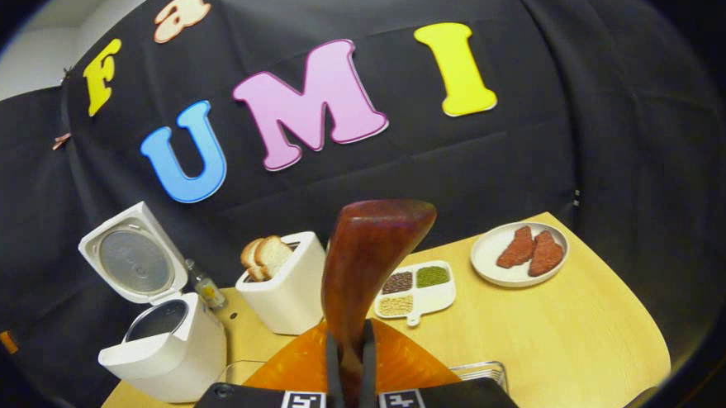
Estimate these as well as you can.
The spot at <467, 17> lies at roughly 52 cm from the camera.
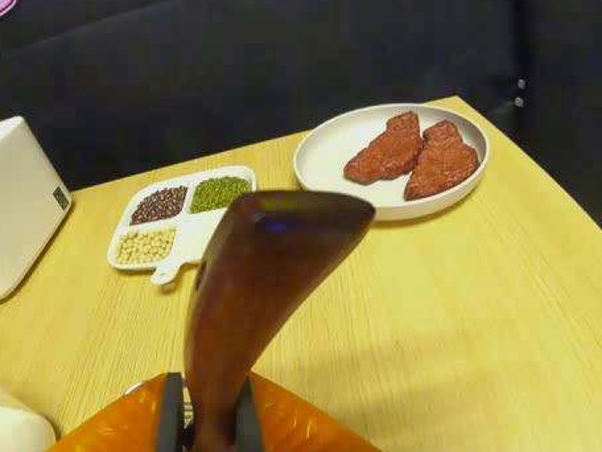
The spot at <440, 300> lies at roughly 28 cm from the camera.
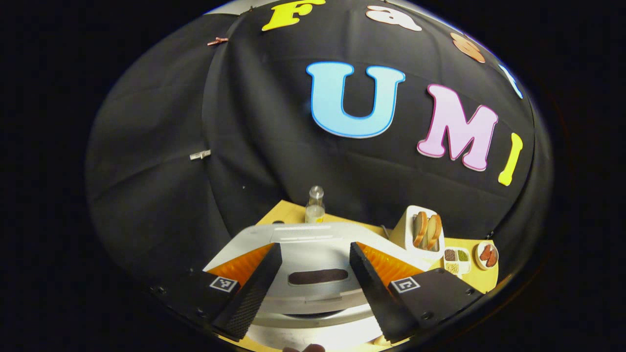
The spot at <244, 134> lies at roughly 60 cm from the camera.
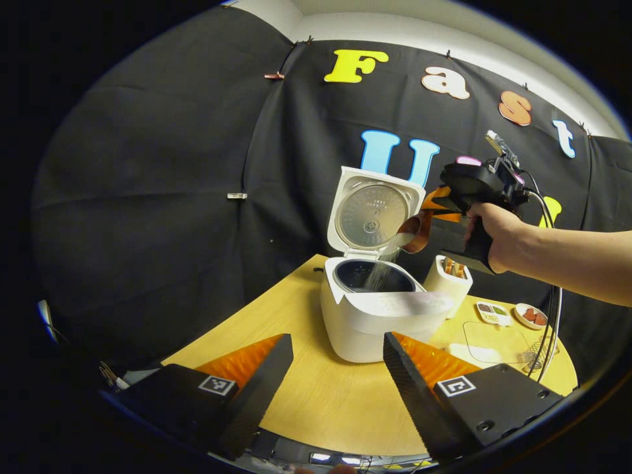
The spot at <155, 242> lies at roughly 59 cm from the camera.
